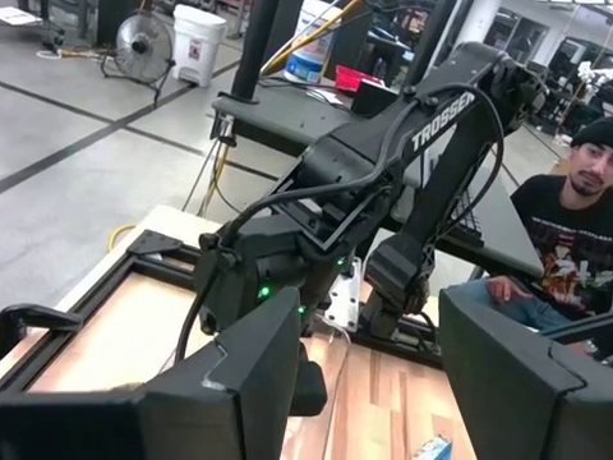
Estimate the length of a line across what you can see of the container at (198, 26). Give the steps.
Actual span ≈ 34.1 cm
Edges: (174, 40), (216, 52)
Span in pixels = √((216 - 174)² + (52 - 40)²) = 44 px
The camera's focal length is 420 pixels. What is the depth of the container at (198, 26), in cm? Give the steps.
Distance from the camera = focal length · actual span / span in pixels = 420 · 34.1 / 44 = 325.5 cm
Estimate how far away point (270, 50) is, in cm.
103.3
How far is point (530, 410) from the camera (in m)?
0.065
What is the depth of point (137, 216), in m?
2.041
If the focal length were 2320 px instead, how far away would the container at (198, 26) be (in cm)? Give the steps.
Distance from the camera = focal length · actual span / span in pixels = 2320 · 34.1 / 44 = 1798.0 cm
